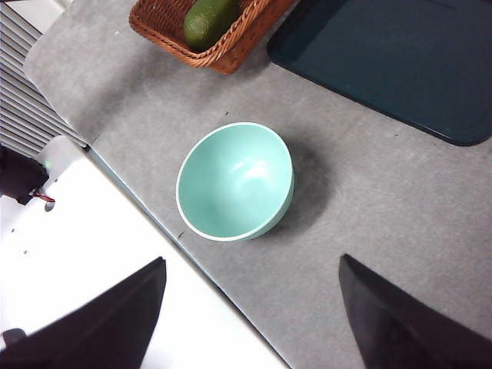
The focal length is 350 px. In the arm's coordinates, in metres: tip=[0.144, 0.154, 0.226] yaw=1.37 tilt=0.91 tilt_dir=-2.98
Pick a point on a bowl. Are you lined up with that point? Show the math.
Bowl: pixel (236, 182)
Where the gripper would land, going straight down: (352, 318)
Error right in the picture ≈ -0.106 m
Error up in the picture ≈ 0.142 m
Picture right, in the arm's axes = (cos(yaw), sin(yaw)) = (cos(1.37), sin(1.37)) = (0.199, 0.980)
Picture up, in the arm's axes = (-sin(yaw), cos(yaw)) = (-0.980, 0.199)
Move = error right × picture right + error up × picture up = -0.106 × (0.199, 0.980) + 0.142 × (-0.980, 0.199) = (-0.160, -0.076) m
New position = tip + move = (0.144, 0.154) + (-0.160, -0.076) = (-0.016, 0.078) m
Length of the move = √((-0.160)² + (-0.076)²) = 0.177 m
Lined up (within 0.02 m)? 0.177 ≥ 0.02, so no
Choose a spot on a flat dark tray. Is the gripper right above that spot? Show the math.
Flat dark tray: pixel (392, 62)
Where the gripper would land, going straight down: (352, 318)
Error right in the picture ≈ 0.072 m
Error up in the picture ≈ 0.245 m
Picture right, in the arm's axes = (cos(yaw), sin(yaw)) = (cos(1.37), sin(1.37)) = (0.199, 0.980)
Picture up, in the arm's axes = (-sin(yaw), cos(yaw)) = (-0.980, 0.199)
Move = error right × picture right + error up × picture up = 0.072 × (0.199, 0.980) + 0.245 × (-0.980, 0.199) = (-0.226, 0.119) m
New position = tip + move = (0.144, 0.154) + (-0.226, 0.119) = (-0.082, 0.273) m
Length of the move = √((-0.226)² + 0.119²) = 0.255 m
Lined up (within 0.02 m)? 0.255 ≥ 0.02, so no
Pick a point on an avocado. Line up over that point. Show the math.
Avocado: pixel (206, 21)
Where the gripper would land, going straight down: (352, 318)
Error right in the picture ≈ -0.119 m
Error up in the picture ≈ 0.327 m
Picture right, in the arm's axes = (cos(yaw), sin(yaw)) = (cos(1.37), sin(1.37)) = (0.199, 0.980)
Picture up, in the arm's axes = (-sin(yaw), cos(yaw)) = (-0.980, 0.199)
Move = error right × picture right + error up × picture up = -0.119 × (0.199, 0.980) + 0.327 × (-0.980, 0.199) = (-0.344, -0.052) m
New position = tip + move = (0.144, 0.154) + (-0.344, -0.052) = (-0.200, 0.102) m
Length of the move = √((-0.344)² + (-0.052)²) = 0.348 m
Lined up before the move (within 0.02 m)? 0.348 ≥ 0.02, so no
